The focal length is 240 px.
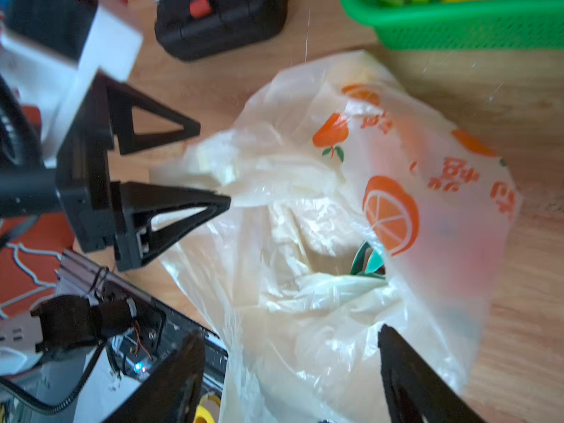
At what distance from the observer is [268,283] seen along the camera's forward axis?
12.41 inches

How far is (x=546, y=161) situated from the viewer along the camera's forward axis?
22.8 centimetres

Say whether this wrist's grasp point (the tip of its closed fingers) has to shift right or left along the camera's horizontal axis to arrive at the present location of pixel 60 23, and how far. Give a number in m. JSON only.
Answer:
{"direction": "left", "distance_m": 0.103}

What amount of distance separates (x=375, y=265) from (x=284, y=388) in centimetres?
14.0

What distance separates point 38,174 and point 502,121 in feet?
1.342

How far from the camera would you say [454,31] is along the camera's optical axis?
237mm

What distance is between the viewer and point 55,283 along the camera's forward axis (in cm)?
64.7

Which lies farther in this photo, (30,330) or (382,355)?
(30,330)

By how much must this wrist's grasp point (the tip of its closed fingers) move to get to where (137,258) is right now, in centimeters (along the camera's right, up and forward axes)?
(-10.5, 1.7, 7.9)

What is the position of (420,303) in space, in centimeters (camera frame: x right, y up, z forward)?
(8.4, -5.2, 14.1)

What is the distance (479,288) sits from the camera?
0.138 meters

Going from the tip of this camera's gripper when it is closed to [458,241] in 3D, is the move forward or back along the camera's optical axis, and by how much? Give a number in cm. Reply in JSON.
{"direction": "forward", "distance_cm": 5.0}

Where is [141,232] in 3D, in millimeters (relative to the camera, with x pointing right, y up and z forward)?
(-92, -13, 163)

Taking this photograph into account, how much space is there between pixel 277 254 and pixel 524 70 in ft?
1.153

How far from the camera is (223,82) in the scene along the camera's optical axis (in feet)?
1.451

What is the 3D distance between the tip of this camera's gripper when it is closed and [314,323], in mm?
171

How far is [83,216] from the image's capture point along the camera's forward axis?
6.02 inches

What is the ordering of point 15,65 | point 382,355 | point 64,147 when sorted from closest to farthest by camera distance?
point 382,355, point 15,65, point 64,147

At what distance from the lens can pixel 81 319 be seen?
1.312 feet

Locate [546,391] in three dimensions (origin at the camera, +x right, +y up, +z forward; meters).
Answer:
(0.250, -0.158, 0.216)

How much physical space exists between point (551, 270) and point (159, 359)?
1.876 ft

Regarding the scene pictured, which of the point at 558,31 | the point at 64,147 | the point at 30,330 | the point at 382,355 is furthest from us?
the point at 30,330

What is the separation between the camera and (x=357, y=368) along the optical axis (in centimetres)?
19.7

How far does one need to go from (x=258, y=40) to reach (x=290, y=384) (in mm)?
460

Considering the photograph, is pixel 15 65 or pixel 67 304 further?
pixel 67 304

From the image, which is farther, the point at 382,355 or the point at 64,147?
the point at 64,147

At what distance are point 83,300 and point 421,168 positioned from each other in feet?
1.749
